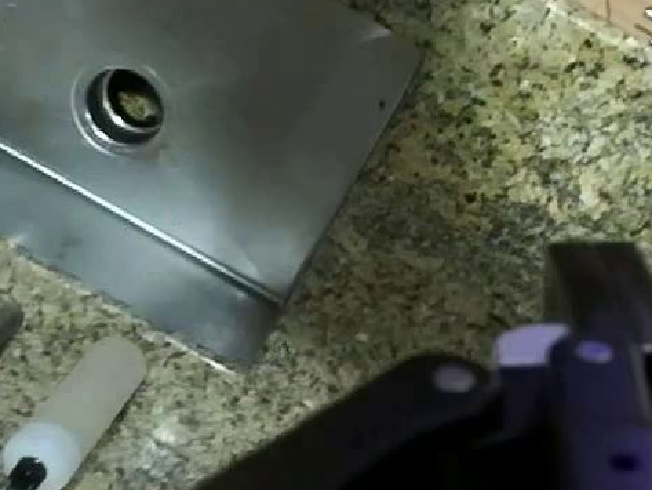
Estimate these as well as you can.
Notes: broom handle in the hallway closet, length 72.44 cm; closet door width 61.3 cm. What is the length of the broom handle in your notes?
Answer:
The broom handle is 72.44 cm long.
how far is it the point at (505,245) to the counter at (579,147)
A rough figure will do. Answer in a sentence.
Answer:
Between the point at (505,245) and the counter at (579,147), the distance is 11 centimetres.
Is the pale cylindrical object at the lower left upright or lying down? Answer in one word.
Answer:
Lying
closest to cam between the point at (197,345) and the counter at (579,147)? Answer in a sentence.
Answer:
Looking at the point at (197,345) and the counter at (579,147), the camera sits closer to the counter at (579,147).
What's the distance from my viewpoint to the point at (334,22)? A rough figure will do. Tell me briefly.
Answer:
The point at (334,22) sits 92 centimetres from the camera.
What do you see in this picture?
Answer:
A speckled stone surface with a flat metal piece that has a round opening, a pale cylindrical object at the lower left, and dark gripper parts at the lower right.
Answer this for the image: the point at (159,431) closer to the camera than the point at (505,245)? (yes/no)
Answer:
no
